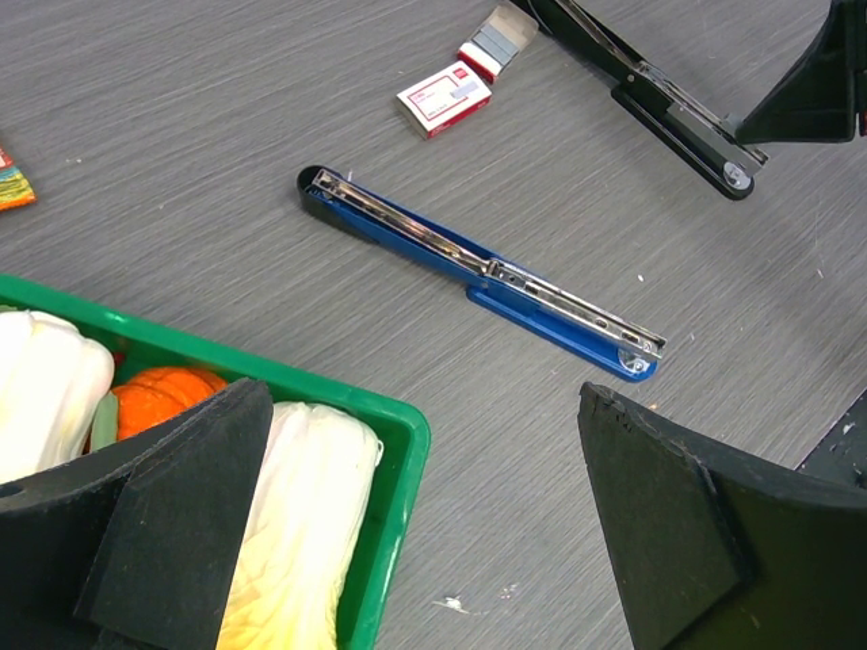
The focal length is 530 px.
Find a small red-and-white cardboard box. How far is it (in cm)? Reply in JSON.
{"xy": [453, 94], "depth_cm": 41.6}
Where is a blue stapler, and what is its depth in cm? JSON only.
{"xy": [516, 294], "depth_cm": 37.0}
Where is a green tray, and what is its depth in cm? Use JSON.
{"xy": [149, 344], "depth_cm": 27.0}
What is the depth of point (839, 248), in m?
0.487
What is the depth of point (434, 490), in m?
0.342
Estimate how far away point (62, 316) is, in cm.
26.3
